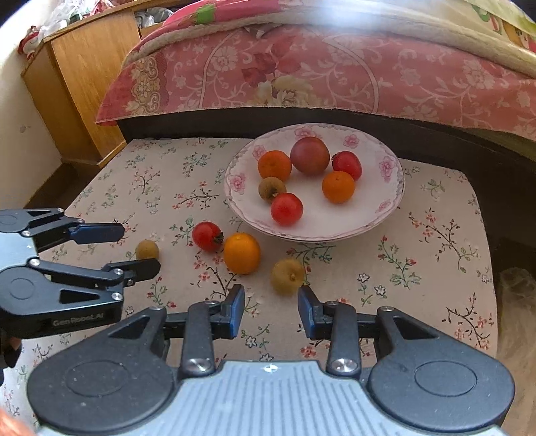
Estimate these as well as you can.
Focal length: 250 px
Quick one: is the yellow-green fruit seen at <287, 275> under 0.6 inches wide? (Y/N)
N.
Need the closer of the yellow-green fruit seen at <287, 275> and the tan longan seen at <146, 250> to the camera.
yellow-green fruit
which of the red tomato seen at <208, 235> and the wooden cabinet seen at <83, 77> does the camera see from farther away
wooden cabinet
